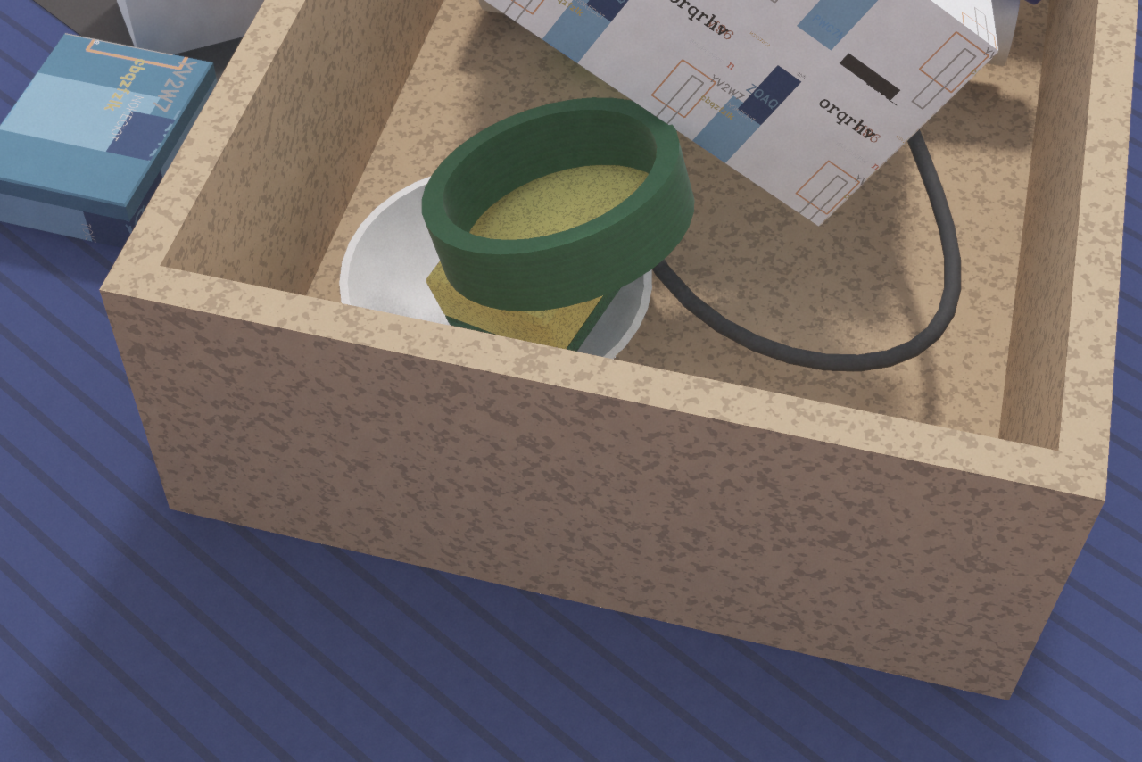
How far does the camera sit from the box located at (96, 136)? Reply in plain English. The distance from the camera to the box located at (96, 136) is 26.4 in.
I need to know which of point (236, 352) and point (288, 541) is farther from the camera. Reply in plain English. Between point (288, 541) and point (236, 352), the one that lies farther from the camera is point (288, 541).
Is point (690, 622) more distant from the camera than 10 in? yes
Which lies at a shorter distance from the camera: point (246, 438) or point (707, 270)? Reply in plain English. Out of point (246, 438) and point (707, 270), closest to the camera is point (246, 438).
